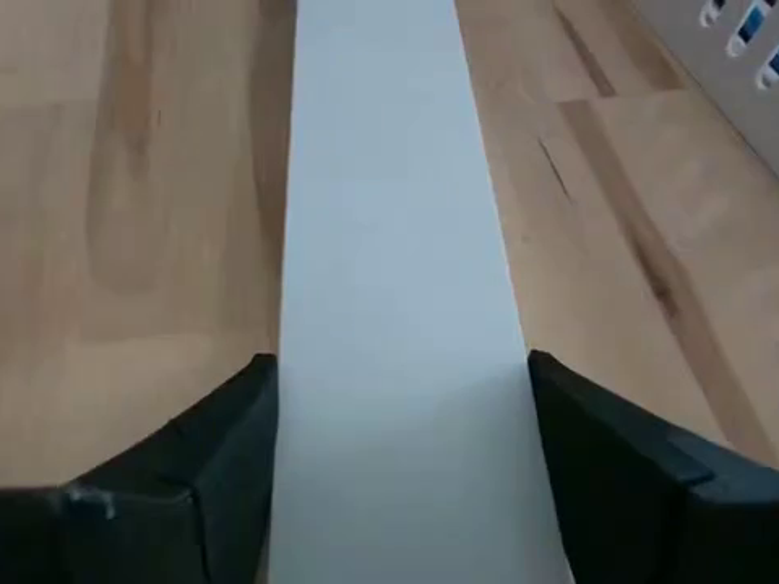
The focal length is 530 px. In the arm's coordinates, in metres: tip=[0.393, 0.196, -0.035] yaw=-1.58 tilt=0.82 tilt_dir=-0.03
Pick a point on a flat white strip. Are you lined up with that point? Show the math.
Flat white strip: pixel (395, 325)
Where the gripper would land if lowered vertically: (407, 383)
Error right in the image ≈ -0.003 m
Error up in the image ≈ 0.008 m
Image right, in the arm's axes = (cos(yaw), sin(yaw)) = (cos(-1.58), sin(-1.58)) = (-0.009, -1.000)
Image up, in the arm's axes = (-sin(yaw), cos(yaw)) = (1.000, -0.009)
Move = error right × image right + error up × image up = -0.003 × (-0.009, -1.000) + 0.008 × (1.000, -0.009) = (0.008, 0.003) m
Target = tip + move = (0.393, 0.196) + (0.008, 0.003) = (0.401, 0.199) m
Distance to move = √(0.008² + 0.003²) = 0.009 m
Lined up (within 0.02 m)? 0.009 < 0.02, so yes
